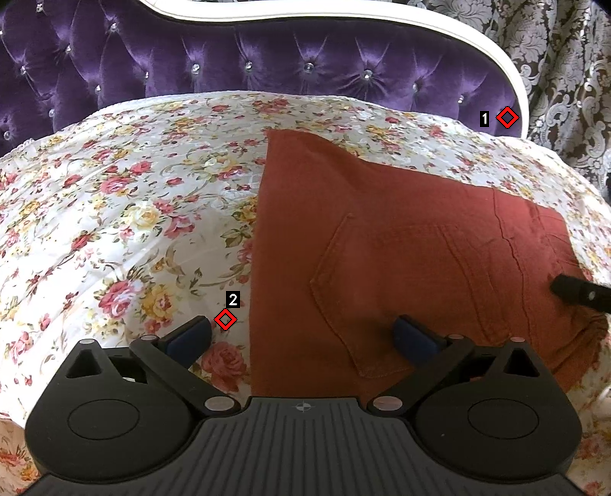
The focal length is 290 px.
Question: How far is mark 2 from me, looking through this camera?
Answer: roughly 0.148 m

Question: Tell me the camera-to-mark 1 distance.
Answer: roughly 0.424 m

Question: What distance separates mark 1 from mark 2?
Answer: roughly 0.633 m

